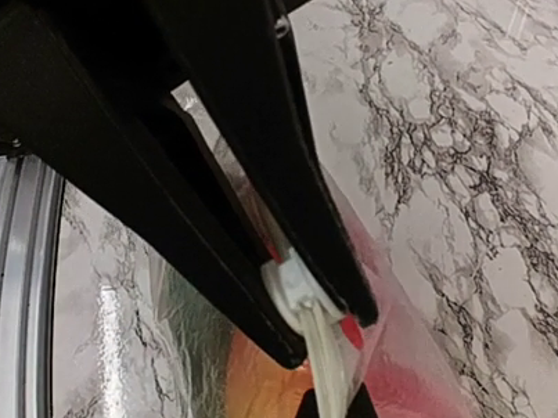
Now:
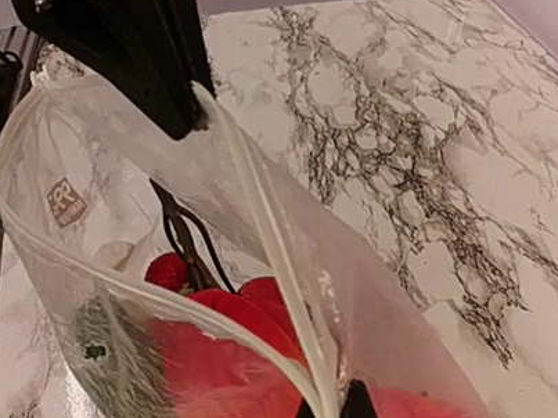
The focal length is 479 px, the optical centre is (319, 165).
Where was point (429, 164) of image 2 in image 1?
[504, 165]
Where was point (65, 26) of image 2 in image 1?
moved
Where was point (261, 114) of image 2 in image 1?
[334, 102]
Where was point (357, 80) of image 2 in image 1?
[431, 73]
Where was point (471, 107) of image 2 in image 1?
[543, 108]
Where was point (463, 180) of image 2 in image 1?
[536, 185]
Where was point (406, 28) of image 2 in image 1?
[477, 20]
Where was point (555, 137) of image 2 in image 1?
out of view
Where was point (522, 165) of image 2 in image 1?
out of view
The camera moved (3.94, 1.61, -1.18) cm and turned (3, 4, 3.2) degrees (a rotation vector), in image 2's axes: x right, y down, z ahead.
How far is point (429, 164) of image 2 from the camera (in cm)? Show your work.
Same point in image 1: (504, 165)
Lens distortion: too large to triangulate
Depth by eye ≈ 46.2 cm
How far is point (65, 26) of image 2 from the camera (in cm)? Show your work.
Same point in image 1: it moved, so can't triangulate
Depth by eye ≈ 13.1 cm
